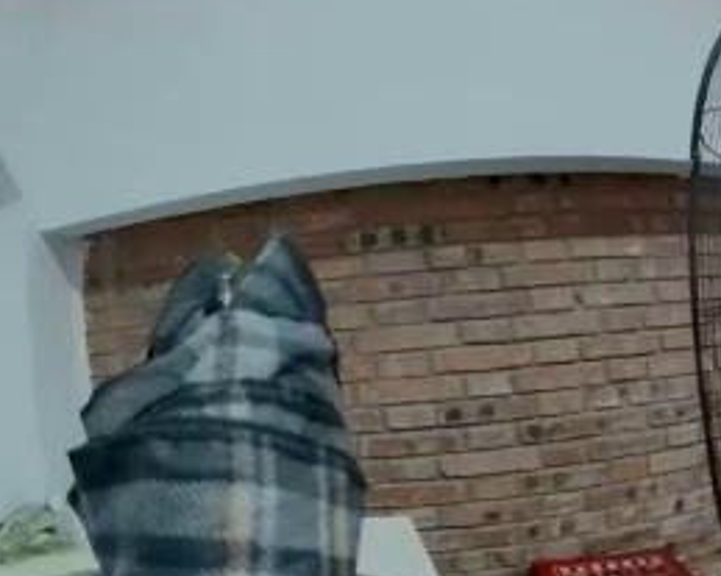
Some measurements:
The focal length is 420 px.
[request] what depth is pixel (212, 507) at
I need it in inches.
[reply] Depth: 2.5 inches.
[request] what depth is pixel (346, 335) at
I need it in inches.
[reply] Depth: 38.2 inches.
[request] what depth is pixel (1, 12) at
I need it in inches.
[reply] Depth: 30.6 inches.
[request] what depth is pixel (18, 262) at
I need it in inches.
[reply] Depth: 28.7 inches.
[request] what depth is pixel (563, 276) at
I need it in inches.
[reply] Depth: 41.0 inches.
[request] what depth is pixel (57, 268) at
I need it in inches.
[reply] Depth: 33.5 inches.
